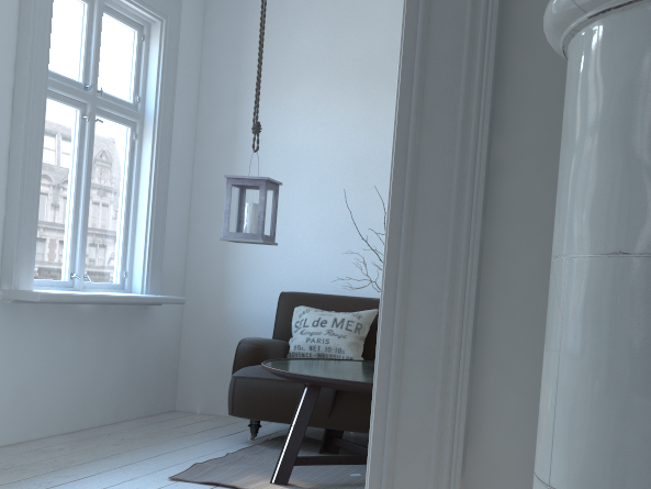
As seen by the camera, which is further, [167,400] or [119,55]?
[167,400]

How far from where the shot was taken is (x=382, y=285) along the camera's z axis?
1.83 metres

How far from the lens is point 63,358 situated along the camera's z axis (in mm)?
5136

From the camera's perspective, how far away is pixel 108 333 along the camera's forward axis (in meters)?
5.54

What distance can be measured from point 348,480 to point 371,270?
185cm

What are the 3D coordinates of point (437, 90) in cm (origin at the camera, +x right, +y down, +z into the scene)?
(20, -28, 178)

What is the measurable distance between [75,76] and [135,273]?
3.91 ft

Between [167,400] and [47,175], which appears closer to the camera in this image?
[47,175]

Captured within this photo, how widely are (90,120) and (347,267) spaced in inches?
68.8

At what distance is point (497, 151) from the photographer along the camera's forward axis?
5.87 feet

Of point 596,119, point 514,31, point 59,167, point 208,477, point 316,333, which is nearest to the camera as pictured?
point 596,119

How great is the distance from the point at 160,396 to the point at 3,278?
1.78 m

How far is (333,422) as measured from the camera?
196 inches

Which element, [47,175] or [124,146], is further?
[124,146]

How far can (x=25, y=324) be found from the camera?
4.83m

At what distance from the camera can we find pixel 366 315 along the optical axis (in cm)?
559

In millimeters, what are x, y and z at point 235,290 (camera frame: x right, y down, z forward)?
(-574, 298, 6268)

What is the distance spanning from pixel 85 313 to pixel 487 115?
13.0ft

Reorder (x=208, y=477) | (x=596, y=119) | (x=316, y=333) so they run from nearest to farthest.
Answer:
(x=596, y=119), (x=208, y=477), (x=316, y=333)

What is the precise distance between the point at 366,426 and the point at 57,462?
150 cm

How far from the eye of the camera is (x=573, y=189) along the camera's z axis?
1311mm

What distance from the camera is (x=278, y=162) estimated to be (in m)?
6.23

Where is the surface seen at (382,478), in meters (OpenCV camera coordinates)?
(0.10, 0.43, 1.76)
